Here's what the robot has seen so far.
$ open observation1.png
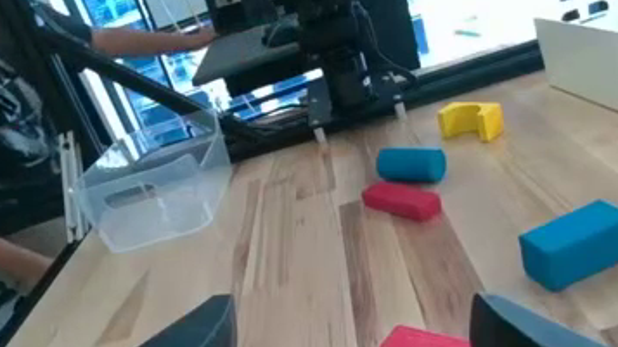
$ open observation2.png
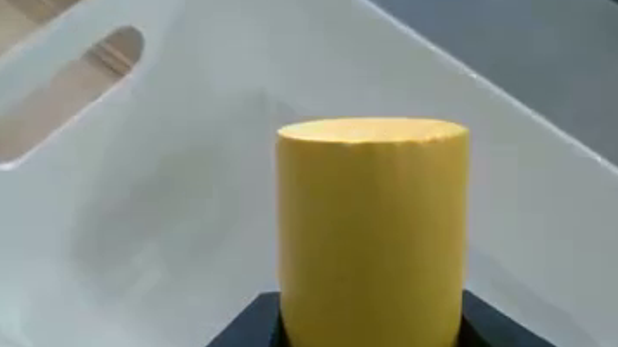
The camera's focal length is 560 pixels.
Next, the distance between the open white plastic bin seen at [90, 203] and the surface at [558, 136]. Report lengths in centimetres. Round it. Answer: Approx. 16 centimeters
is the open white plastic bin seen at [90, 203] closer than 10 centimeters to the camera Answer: No
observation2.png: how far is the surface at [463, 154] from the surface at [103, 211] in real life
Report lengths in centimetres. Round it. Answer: Approx. 16 centimeters
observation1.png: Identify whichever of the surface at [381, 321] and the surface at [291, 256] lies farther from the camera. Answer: The surface at [291, 256]
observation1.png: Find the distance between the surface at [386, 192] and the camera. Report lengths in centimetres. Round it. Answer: Approx. 50 centimeters
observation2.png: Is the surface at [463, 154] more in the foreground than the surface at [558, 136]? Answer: Yes
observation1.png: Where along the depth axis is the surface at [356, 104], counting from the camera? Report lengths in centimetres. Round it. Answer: Approx. 74 centimeters
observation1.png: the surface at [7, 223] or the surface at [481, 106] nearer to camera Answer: The surface at [481, 106]
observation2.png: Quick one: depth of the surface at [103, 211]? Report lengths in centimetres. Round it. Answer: Approx. 21 centimeters
